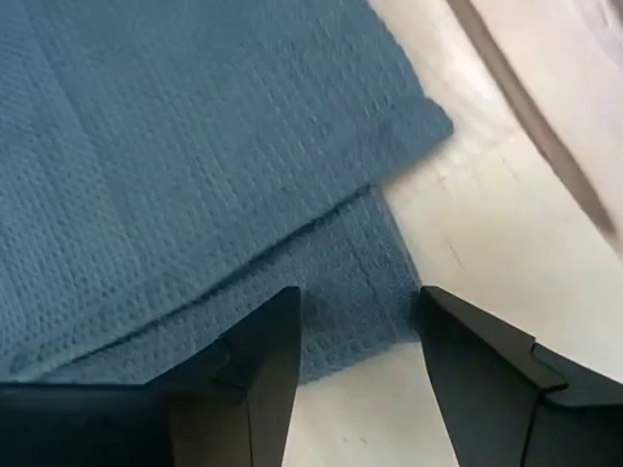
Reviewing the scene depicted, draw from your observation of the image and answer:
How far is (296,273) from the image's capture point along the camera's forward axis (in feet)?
0.400

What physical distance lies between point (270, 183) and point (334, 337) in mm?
49

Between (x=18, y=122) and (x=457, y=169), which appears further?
(x=18, y=122)

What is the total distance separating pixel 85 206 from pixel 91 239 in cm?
1.2

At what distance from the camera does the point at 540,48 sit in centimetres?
11.0

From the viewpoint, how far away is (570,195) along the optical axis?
0.347ft

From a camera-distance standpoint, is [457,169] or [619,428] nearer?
[619,428]

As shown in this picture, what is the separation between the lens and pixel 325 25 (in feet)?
0.414

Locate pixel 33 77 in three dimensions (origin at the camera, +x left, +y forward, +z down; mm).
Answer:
(104, 155, -58)

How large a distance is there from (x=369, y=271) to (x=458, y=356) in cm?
4.0

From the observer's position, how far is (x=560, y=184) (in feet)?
0.350

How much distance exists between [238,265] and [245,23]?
7.7cm

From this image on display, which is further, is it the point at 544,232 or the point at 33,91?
the point at 33,91

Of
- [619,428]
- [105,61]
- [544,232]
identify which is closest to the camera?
[619,428]

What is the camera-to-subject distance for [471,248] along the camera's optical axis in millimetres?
111

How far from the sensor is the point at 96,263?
13.8 centimetres

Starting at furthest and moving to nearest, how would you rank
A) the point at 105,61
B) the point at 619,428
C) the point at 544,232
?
the point at 105,61 > the point at 544,232 > the point at 619,428

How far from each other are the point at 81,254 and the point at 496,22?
14.5 centimetres

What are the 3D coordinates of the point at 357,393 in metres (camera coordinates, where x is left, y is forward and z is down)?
(-0.013, 0.116, 0.045)

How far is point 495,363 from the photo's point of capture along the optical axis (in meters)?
0.067

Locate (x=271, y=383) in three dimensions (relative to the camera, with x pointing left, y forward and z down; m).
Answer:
(0.007, 0.073, 0.026)

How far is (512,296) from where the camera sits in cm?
10.8

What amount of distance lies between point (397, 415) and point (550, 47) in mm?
106
